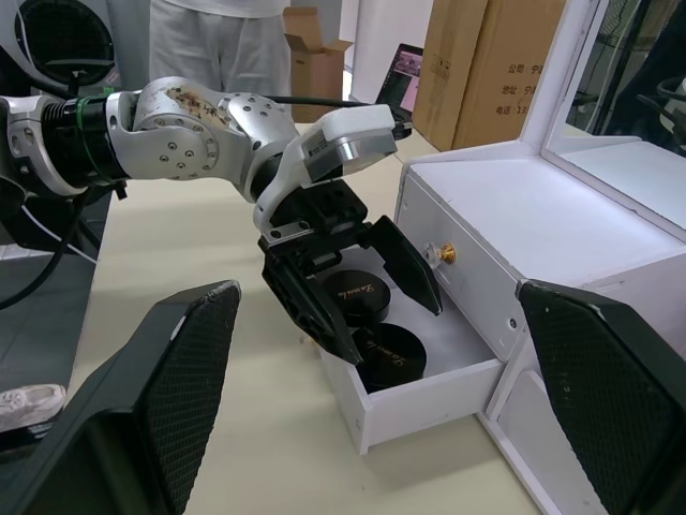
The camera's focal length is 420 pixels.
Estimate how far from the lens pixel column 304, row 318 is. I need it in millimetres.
237
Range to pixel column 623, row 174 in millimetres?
307
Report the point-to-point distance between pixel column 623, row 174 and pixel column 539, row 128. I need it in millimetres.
75
